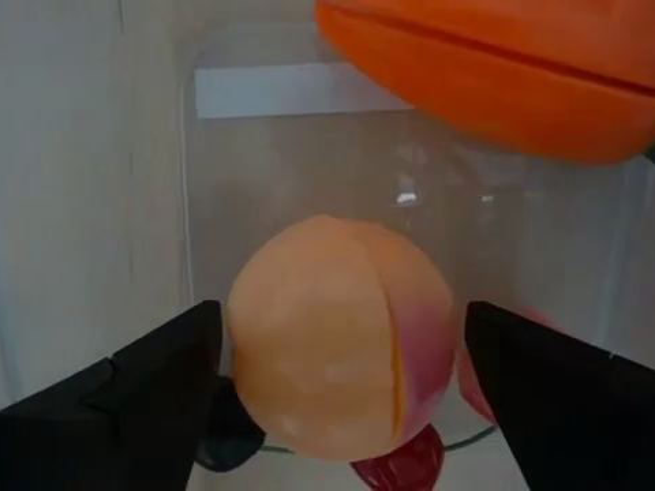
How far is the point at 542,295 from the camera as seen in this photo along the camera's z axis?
0.424ft

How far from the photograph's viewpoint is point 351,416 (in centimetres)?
9.6

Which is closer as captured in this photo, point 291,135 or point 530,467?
point 530,467

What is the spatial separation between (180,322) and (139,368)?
2.2 centimetres

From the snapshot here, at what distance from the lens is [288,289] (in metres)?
0.09

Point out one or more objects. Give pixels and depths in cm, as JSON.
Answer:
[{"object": "red-yellow round fruit", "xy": [336, 347], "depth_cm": 9.3}, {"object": "orange carrot", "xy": [521, 68], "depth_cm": 7.9}]

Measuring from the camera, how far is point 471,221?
4.88 inches

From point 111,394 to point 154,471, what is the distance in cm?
1.8

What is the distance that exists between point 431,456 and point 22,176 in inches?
5.48

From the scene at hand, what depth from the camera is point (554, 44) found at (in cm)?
7.7

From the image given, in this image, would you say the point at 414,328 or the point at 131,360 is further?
the point at 414,328

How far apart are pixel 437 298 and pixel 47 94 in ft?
0.38

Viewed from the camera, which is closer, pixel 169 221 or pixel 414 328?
pixel 414 328

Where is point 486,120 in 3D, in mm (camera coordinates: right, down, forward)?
(32, -25, 90)

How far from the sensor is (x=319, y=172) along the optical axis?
0.395 feet

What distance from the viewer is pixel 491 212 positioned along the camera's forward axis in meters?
0.12

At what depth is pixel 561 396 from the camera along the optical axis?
0.07 meters

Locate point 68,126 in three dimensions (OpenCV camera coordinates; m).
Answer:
(-0.071, -0.033, 0.118)
